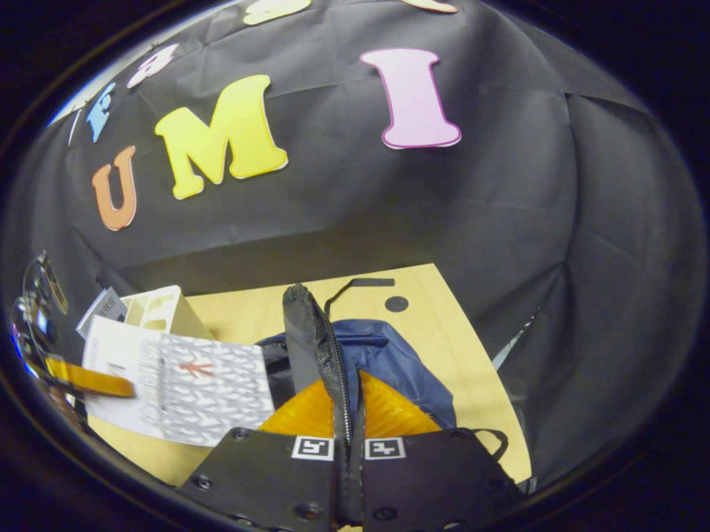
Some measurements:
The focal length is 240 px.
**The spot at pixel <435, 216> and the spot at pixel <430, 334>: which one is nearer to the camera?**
the spot at pixel <430, 334>

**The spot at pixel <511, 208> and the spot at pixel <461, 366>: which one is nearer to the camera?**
the spot at pixel <461, 366>

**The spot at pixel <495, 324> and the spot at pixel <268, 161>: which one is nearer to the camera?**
the spot at pixel <268, 161>

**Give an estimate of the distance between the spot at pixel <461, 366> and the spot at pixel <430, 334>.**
about 0.11 metres

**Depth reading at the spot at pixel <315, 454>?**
about 0.05 metres

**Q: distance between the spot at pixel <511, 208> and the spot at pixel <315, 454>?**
about 0.69 metres

